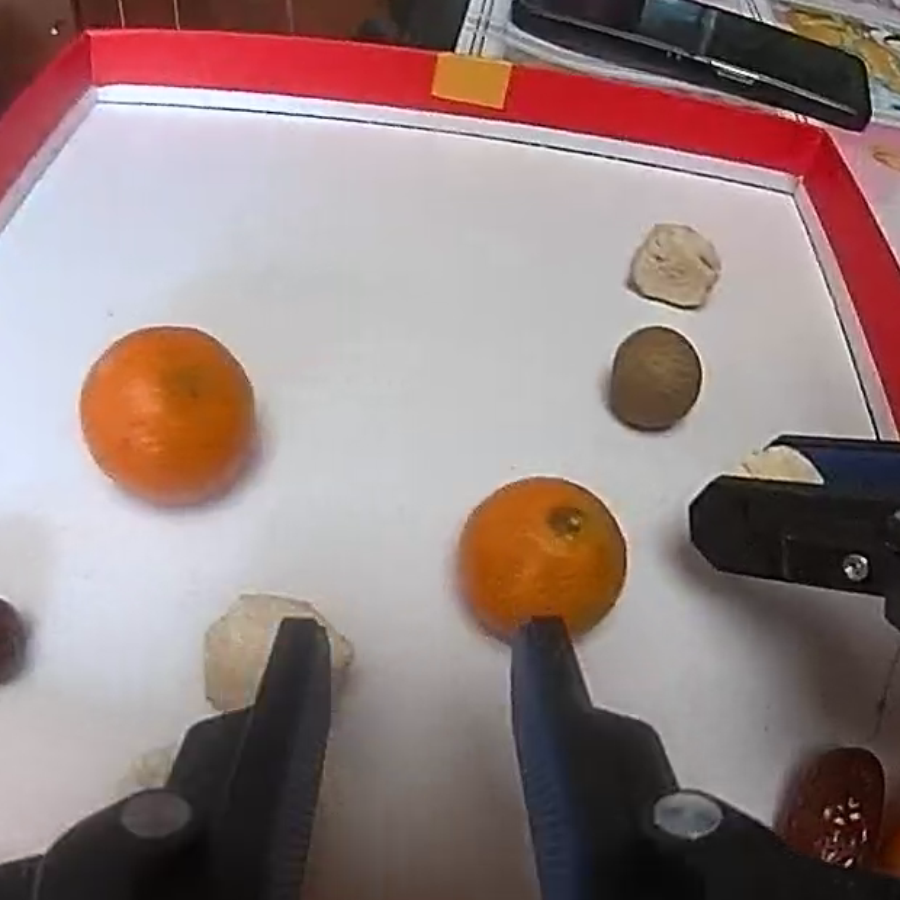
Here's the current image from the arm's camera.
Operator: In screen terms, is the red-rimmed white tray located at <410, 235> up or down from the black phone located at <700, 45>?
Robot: Down
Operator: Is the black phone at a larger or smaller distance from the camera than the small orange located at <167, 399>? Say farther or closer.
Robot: Farther
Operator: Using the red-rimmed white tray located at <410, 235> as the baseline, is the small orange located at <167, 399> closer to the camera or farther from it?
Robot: Closer
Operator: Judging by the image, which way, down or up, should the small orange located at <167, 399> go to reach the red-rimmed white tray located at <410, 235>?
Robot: Up
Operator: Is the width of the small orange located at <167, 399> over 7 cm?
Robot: No
